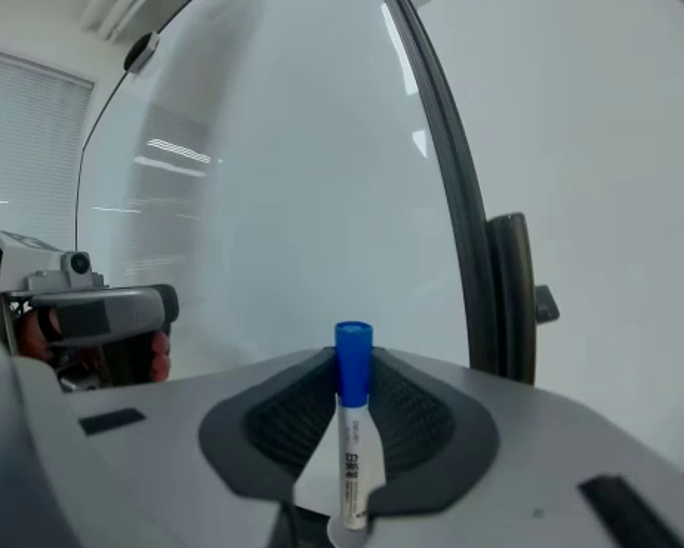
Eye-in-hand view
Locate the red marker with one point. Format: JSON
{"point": null}

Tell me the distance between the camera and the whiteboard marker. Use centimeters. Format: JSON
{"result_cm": 11.4}

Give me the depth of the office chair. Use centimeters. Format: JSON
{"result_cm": null}

